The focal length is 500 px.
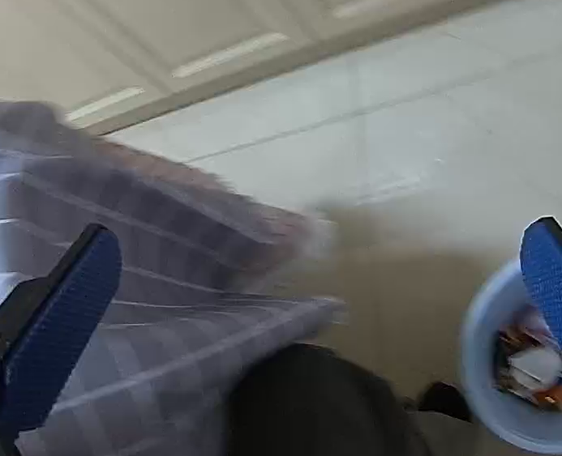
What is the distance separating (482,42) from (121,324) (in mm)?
896

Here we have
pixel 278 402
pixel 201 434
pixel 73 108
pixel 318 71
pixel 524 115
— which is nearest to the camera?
pixel 201 434

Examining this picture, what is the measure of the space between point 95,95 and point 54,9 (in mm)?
328

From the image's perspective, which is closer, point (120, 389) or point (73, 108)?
point (120, 389)

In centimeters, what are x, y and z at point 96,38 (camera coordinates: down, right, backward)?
(-38.9, -41.1, -98.2)

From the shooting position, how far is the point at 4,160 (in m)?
0.30

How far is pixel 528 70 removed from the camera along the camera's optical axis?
83.5 centimetres

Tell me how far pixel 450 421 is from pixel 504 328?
0.19 metres

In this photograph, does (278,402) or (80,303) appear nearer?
(80,303)

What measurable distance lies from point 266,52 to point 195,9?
0.20 meters

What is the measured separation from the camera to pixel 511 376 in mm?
674

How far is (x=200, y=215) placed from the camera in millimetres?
402

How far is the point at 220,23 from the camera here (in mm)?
945

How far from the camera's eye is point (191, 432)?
0.949ft

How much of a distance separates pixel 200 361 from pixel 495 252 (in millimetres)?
653

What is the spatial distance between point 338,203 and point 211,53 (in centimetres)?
43.1

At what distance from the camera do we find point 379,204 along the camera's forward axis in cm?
93.0

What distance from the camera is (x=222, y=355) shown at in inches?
11.85

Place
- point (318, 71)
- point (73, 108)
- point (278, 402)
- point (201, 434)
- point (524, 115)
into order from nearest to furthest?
1. point (201, 434)
2. point (278, 402)
3. point (524, 115)
4. point (318, 71)
5. point (73, 108)

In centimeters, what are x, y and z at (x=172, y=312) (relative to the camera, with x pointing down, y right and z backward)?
(6.2, -7.6, -34.9)

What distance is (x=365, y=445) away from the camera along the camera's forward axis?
0.36 metres

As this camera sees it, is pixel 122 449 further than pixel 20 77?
No

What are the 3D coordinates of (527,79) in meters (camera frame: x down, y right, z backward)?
(-0.260, 0.465, -0.832)
